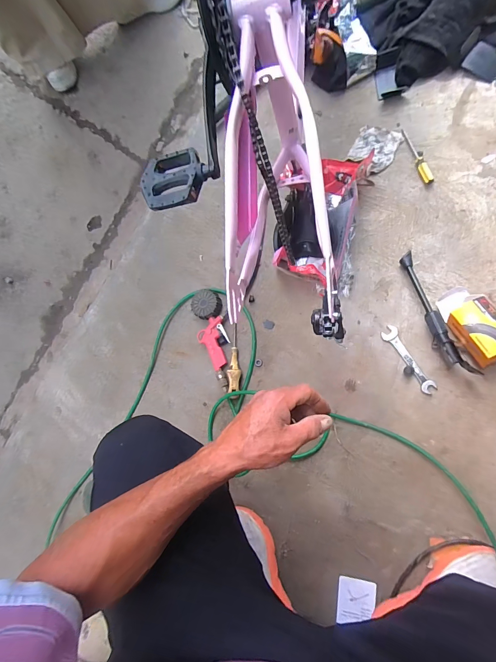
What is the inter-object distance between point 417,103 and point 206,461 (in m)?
0.93

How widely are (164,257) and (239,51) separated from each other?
22.52 inches

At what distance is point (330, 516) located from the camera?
0.62 metres

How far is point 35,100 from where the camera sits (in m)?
1.25

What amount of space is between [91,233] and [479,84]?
110.7 centimetres

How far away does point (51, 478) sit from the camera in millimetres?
843

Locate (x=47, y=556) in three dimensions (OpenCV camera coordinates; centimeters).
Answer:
(-20.6, 23.2, 30.3)

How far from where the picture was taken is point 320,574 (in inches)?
23.59

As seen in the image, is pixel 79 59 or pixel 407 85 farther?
pixel 79 59

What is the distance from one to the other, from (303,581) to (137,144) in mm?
1340

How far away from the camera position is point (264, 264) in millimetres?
785

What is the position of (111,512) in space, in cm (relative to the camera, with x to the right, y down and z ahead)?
(-14.4, 19.1, 31.4)

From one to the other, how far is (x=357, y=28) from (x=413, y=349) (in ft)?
2.63

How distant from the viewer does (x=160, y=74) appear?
1.14 m

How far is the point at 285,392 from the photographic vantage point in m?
0.35

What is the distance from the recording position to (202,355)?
773 mm

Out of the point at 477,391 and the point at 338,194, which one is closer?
the point at 477,391

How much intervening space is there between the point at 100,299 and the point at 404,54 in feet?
3.29

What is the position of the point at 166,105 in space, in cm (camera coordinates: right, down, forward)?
(-27.8, -74.9, 113.0)

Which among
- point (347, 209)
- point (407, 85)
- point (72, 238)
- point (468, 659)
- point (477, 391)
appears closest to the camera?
point (468, 659)

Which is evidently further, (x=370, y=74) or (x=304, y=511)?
(x=370, y=74)

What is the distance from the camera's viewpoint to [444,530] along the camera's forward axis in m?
0.58

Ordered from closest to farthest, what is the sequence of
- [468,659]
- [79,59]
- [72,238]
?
[468,659]
[72,238]
[79,59]
